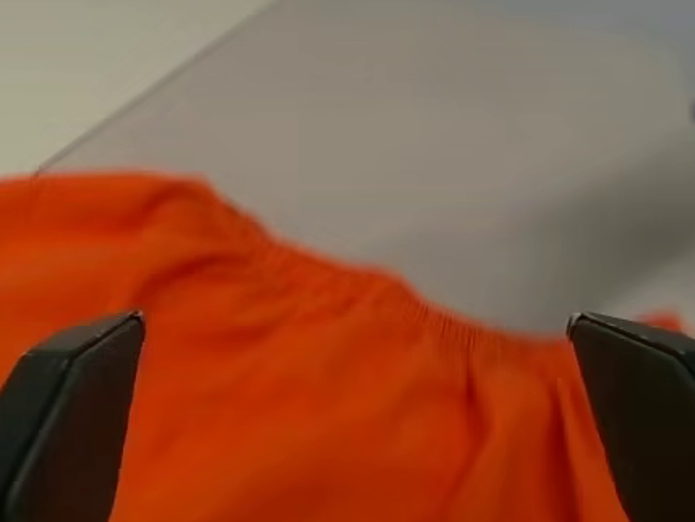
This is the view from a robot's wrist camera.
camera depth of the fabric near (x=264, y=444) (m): 0.20
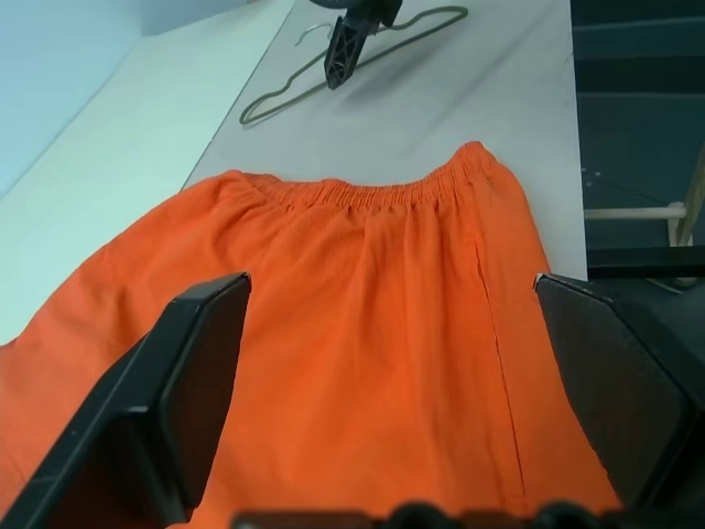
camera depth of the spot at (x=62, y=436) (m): 0.06
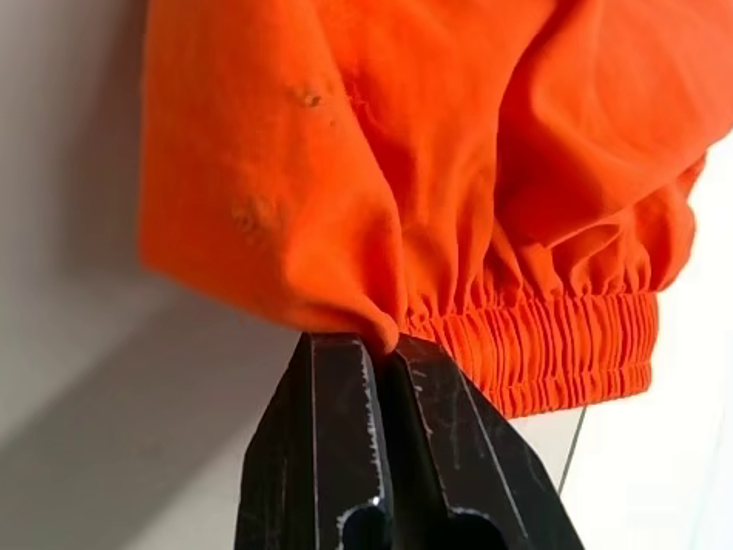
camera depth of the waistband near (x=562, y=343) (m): 0.12
